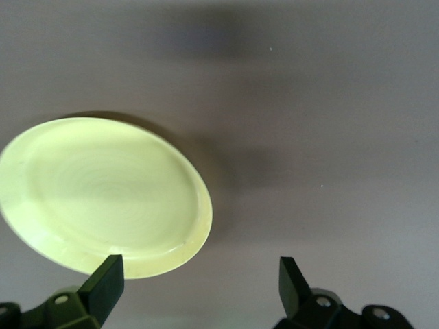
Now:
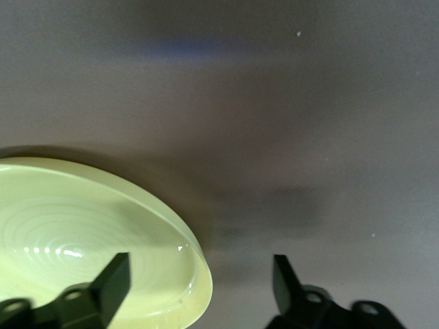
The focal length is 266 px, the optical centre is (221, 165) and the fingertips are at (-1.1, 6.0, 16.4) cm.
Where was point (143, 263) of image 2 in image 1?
[160, 207]
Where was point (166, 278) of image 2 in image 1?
[176, 220]
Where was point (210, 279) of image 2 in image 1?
[210, 222]
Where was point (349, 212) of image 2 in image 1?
[305, 167]
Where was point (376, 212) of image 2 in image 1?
[323, 167]
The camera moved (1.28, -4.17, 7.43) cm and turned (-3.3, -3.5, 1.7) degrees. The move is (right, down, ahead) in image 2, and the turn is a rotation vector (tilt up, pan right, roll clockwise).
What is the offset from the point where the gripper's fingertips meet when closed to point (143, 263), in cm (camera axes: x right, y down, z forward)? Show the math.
In image 1: (160, 207)
Lens distortion: small
With the camera's turn undone = (160, 207) rotated by (3.3, 3.5, -1.7) degrees = (178, 193)
Shift in y = 193 − 263 = -70 px
Pixels from centre = 193 − 165 = 28 px
Depth = (focal length × move down − pixels from centre × move ahead) ÷ shift = (266 × (-4.17) − 28 × 7.43) ÷ (-70) = (-1109.22 − 208.04) ÷ (-70) = -1317.26 ÷ (-70) = 18.8 cm
Right of the camera = (x − centre x) × depth ÷ focal length = (143 − 221) × 18.8 ÷ 266 = -5.5 cm
Down from the camera = (y − centre y) × depth ÷ focal length = (263 − 165) × 18.8 ÷ 266 = 6.9 cm
Offset = (right, down, depth) − fingertips = (-5.5, 6.9, 18.8) − (-1.1, 6.0, 16.4) = (-4.4, 0.9, 2.4) cm
Would the fingertips close on that exact spot? no
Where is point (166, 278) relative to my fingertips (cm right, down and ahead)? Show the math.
In image 1: (176, 220)
Lens distortion: small
With the camera's turn undone = (176, 220) rotated by (3.3, 3.5, -1.7) degrees = (194, 205)
Shift in y = 205 − 278 = -73 px
Pixels from centre = 205 − 165 = 40 px
Depth = (focal length × move down − pixels from centre × move ahead) ÷ shift = (266 × (-4.17) − 40 × 7.43) ÷ (-73) = (-1109.22 − 297.2) ÷ (-73) = -1406.42 ÷ (-73) = 19.3 cm
Right of the camera = (x − centre x) × depth ÷ focal length = (166 − 221) × 19.3 ÷ 266 = -4.0 cm
Down from the camera = (y − centre y) × depth ÷ focal length = (278 − 165) × 19.3 ÷ 266 = 8.2 cm
Offset = (right, down, depth) − fingertips = (-4.0, 8.2, 19.3) − (-1.1, 6.0, 16.4) = (-2.9, 2.2, 2.9) cm
Would the fingertips close on that exact spot? no
